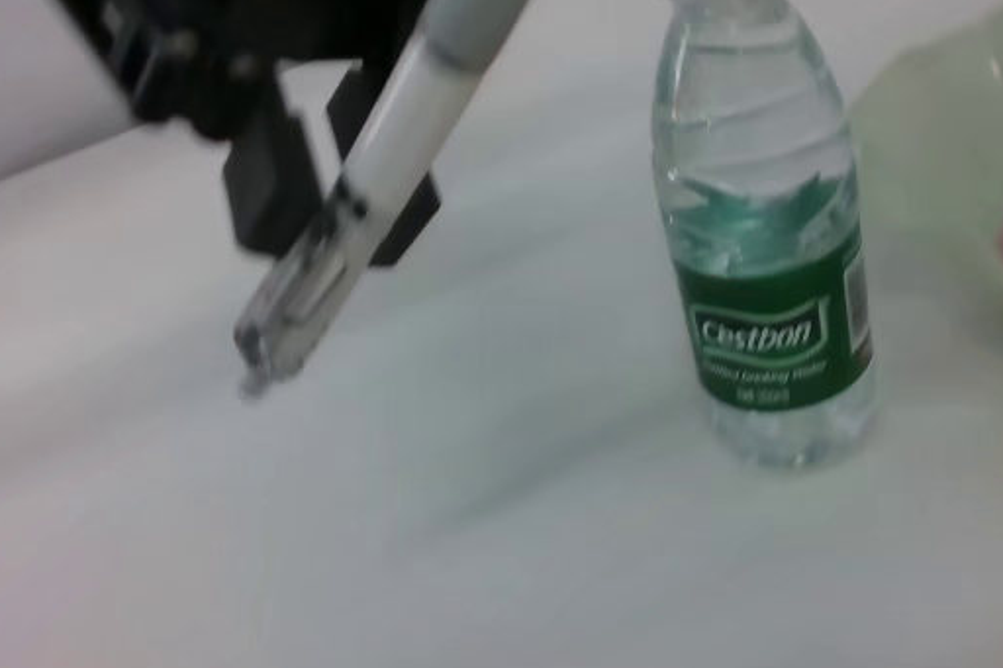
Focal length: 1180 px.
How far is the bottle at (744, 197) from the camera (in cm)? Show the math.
Actual size: about 5.7 cm
Edge pixels: (661, 205), (856, 187)
Size in pixels = sqrt((856 - 661)^2 + (205 - 187)^2) = 196 px
Distance = focal length * actual size / size in pixels = 1180 * 5.7 / 196 = 34.3 cm
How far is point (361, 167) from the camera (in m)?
0.284
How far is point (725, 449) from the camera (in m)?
0.419
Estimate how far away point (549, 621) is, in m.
0.375
